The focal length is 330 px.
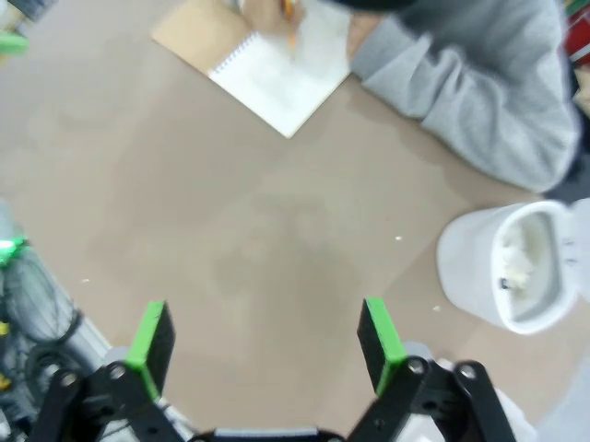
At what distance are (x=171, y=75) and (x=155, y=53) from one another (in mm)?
52

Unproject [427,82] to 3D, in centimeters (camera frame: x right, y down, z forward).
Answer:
(15.5, -17.1, 34.8)

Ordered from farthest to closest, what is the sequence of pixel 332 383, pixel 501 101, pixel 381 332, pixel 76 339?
pixel 76 339 > pixel 332 383 > pixel 501 101 > pixel 381 332

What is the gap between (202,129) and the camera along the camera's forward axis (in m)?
0.413

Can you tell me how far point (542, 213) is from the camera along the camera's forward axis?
0.303 metres

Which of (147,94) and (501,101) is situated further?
(147,94)

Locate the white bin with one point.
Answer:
(503, 266)

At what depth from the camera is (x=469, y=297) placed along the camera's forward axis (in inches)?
13.35

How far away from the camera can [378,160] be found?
0.413 m

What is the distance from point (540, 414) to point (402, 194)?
18.62 inches

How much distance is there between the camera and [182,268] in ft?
1.347

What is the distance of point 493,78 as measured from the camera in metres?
0.349

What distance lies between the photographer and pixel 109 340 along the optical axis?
0.408 meters

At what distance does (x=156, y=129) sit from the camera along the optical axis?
41.3cm

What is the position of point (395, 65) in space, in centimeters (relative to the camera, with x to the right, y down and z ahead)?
(11.9, -19.2, 35.5)

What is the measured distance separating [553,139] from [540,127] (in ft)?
0.087

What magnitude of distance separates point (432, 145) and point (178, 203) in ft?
1.125

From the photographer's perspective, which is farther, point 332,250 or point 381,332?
point 332,250
